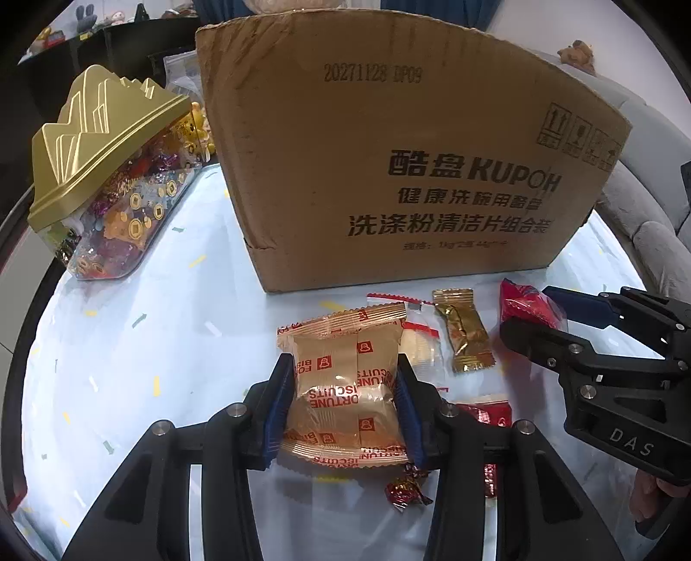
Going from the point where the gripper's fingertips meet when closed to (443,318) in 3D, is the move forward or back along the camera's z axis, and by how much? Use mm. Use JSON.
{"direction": "forward", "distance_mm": 23}

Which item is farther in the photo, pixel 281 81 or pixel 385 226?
pixel 385 226

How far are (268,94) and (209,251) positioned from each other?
0.15 m

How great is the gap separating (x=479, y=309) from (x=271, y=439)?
0.477 feet

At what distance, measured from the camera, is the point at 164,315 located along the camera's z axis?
15.5 centimetres

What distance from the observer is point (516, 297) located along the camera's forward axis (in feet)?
0.38

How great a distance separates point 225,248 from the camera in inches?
7.47

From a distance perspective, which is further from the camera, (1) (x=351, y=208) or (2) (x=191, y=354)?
(2) (x=191, y=354)

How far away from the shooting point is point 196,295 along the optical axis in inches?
6.47

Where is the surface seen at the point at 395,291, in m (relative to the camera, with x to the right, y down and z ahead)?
(0.033, -0.001, 0.165)

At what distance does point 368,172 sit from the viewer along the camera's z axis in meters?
0.10

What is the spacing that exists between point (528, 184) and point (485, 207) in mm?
29

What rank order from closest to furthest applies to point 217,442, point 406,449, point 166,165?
point 217,442 < point 406,449 < point 166,165

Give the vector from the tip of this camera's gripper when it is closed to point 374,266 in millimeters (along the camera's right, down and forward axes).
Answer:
(18, -50, 21)

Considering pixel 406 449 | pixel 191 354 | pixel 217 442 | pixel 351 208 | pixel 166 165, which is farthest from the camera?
pixel 166 165

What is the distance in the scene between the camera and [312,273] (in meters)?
0.15

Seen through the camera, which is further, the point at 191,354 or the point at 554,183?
the point at 191,354

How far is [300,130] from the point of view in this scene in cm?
8.0

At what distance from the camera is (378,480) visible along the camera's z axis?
0.10 meters

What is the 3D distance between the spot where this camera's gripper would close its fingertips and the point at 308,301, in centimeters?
4.7

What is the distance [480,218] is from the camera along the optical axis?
0.409 feet

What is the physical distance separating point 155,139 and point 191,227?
102 millimetres

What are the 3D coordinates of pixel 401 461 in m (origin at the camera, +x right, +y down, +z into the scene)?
(0.022, 0.062, 0.082)

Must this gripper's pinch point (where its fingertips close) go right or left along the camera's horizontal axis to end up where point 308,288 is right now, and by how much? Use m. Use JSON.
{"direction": "left", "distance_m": 0.021}

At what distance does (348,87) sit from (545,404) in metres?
0.19

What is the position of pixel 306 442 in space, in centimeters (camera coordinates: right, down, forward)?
(-1.3, 5.6, 8.7)

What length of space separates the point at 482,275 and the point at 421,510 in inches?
6.13
